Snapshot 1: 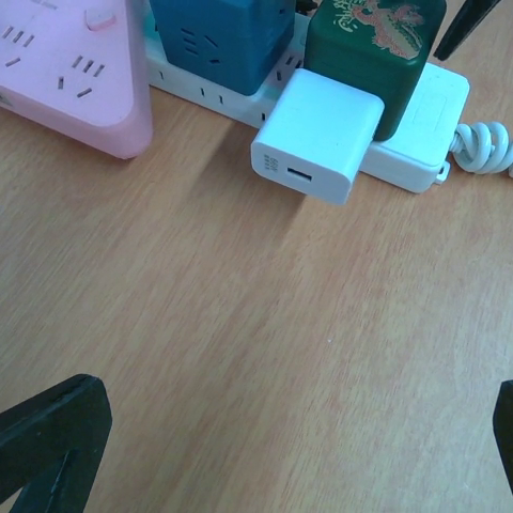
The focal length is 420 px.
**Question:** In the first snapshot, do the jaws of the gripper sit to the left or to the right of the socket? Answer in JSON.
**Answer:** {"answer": "right"}

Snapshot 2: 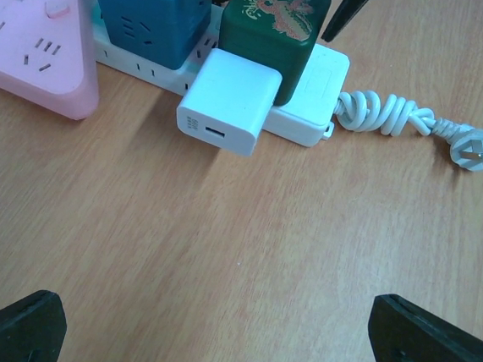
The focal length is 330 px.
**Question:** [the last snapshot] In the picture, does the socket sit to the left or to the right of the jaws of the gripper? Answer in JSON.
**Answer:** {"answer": "left"}

